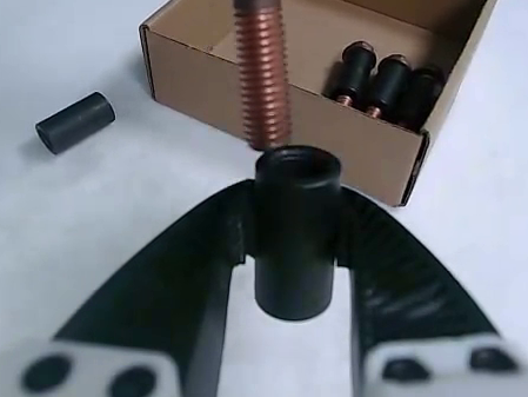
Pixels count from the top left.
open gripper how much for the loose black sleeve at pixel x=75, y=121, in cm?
Around 1.8 cm, I'd say.

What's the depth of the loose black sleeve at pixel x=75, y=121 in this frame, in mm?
Around 267 mm.

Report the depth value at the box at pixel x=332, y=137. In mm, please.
I'd estimate 255 mm.

